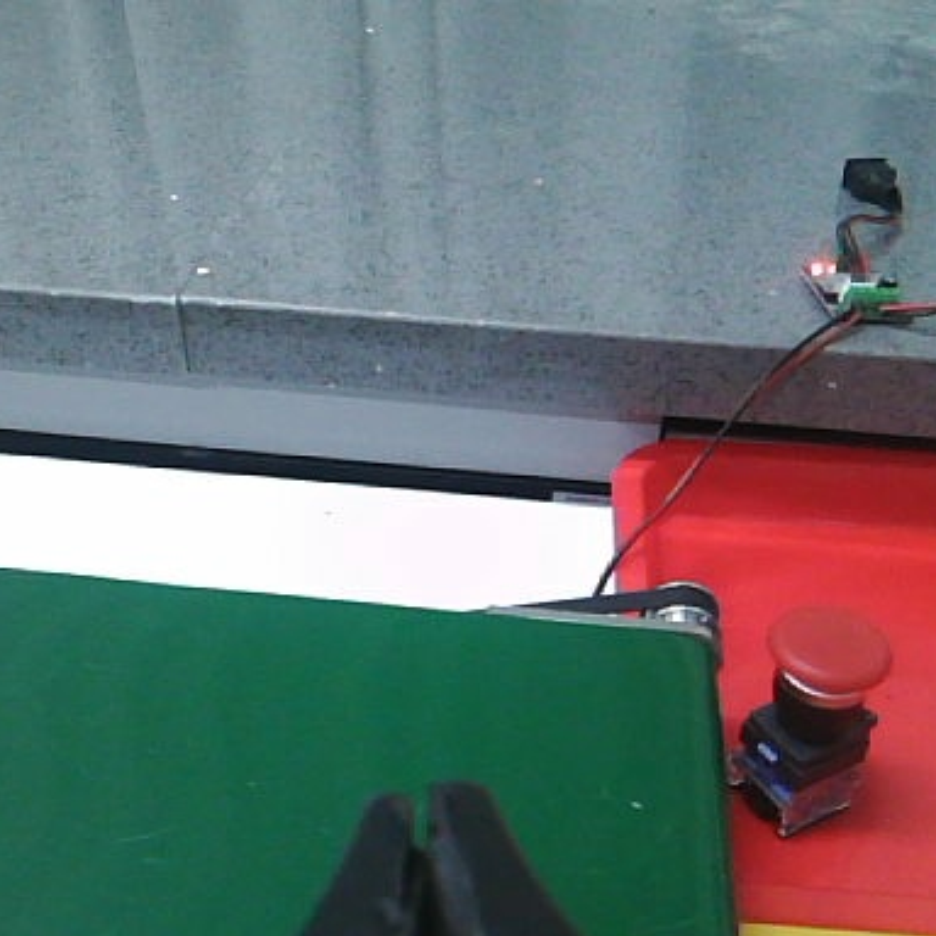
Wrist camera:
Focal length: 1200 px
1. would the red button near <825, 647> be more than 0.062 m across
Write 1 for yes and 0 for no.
0
